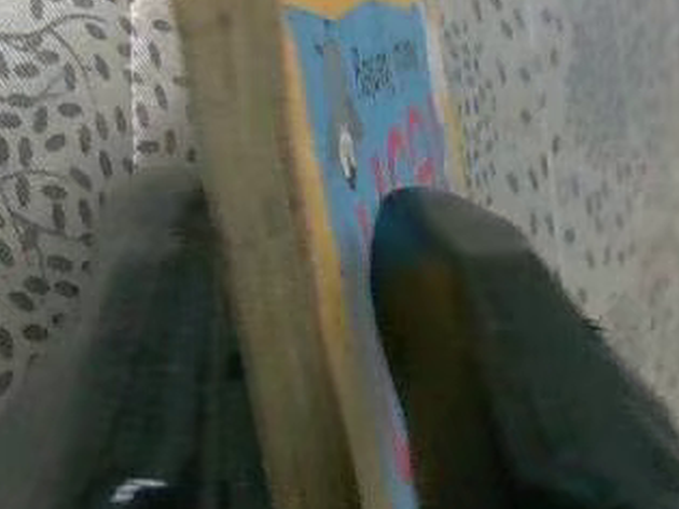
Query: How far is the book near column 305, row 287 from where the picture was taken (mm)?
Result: 83 mm
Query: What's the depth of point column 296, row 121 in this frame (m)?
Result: 0.085 m
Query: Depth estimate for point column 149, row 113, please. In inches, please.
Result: 6.2 in
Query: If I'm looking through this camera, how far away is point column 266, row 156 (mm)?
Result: 85 mm
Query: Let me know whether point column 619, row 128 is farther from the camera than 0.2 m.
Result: yes
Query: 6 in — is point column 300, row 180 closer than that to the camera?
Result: yes
